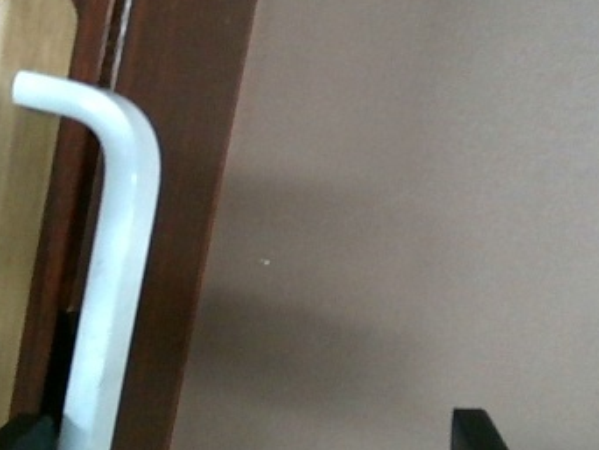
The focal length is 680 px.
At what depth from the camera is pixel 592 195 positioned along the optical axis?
260 millimetres

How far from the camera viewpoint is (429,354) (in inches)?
11.01

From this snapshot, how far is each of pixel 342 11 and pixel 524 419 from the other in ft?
0.59

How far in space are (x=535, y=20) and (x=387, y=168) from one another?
0.08m

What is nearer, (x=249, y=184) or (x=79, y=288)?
(x=79, y=288)

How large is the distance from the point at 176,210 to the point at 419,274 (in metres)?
0.10

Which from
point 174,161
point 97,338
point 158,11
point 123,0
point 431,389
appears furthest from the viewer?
point 431,389

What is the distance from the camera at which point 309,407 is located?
0.29 m

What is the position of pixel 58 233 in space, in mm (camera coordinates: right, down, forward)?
(-61, 2, 172)

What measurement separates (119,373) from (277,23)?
7.17 inches

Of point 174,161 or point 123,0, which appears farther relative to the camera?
point 174,161

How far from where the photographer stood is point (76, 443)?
0.14m

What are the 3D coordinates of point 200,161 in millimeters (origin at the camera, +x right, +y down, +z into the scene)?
(-38, -25, 262)

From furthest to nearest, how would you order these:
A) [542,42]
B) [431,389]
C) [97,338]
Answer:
[431,389]
[542,42]
[97,338]

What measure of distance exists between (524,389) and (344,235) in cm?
9.4

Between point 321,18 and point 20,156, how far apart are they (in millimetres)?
166

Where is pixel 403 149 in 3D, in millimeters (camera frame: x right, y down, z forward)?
(42, -31, 276)

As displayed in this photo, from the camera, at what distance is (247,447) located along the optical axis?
30.2cm

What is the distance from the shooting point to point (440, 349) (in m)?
0.28

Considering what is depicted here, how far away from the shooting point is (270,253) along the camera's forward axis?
0.959 feet

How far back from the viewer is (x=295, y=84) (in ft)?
0.93

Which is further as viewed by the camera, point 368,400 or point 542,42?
point 368,400

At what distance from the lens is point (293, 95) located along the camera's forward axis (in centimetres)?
28.4
